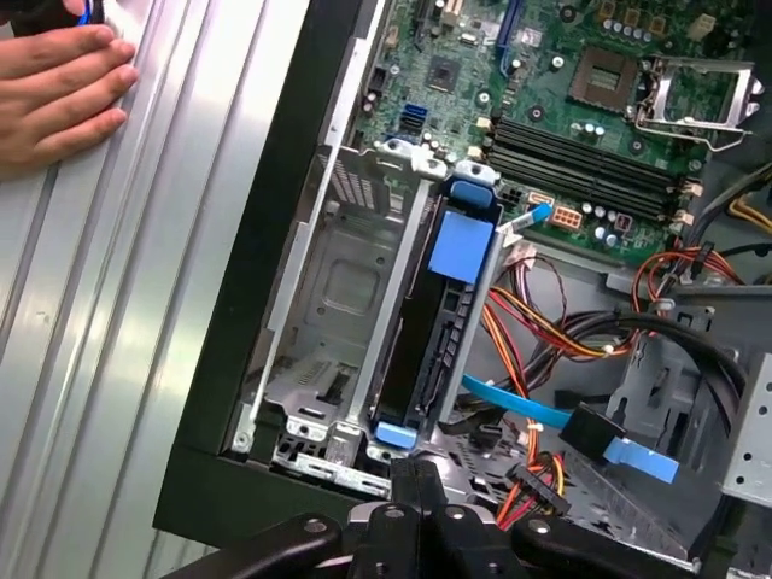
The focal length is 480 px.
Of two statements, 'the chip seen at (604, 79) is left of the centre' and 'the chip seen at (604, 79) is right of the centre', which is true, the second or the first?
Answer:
the second
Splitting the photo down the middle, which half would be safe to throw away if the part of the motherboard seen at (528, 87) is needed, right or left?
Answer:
left
